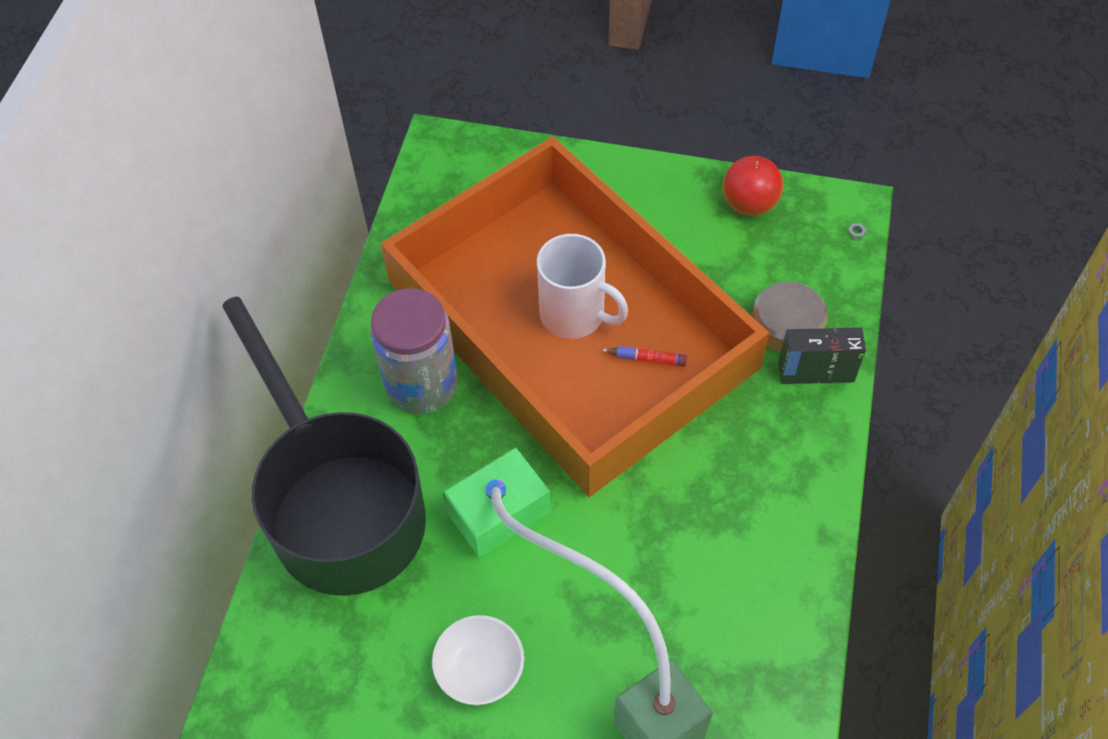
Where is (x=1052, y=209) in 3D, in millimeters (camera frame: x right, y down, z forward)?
(1071, -343, 2668)

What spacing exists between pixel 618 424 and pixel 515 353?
152mm

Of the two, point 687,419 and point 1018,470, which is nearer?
point 687,419

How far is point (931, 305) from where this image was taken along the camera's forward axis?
2.541m

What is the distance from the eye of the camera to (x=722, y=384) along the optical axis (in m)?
1.389

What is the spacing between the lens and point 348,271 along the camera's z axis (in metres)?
1.869

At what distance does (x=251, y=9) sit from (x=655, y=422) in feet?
2.076

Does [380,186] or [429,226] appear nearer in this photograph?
[429,226]

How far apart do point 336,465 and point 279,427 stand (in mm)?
339

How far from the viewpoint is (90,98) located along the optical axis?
1.069 m

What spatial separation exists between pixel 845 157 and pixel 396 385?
169.0cm

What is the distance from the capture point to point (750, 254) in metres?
1.525

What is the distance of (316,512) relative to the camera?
1.346m

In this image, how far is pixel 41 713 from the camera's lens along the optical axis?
1.174m

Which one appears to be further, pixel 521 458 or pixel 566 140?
pixel 566 140

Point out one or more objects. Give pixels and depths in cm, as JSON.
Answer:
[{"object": "nut", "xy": [858, 228], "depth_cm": 153.7}, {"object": "marker", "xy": [647, 356], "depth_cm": 143.1}]

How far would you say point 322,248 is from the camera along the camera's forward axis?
173.4 centimetres

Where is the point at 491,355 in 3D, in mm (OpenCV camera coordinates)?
(-69, -16, 1365)
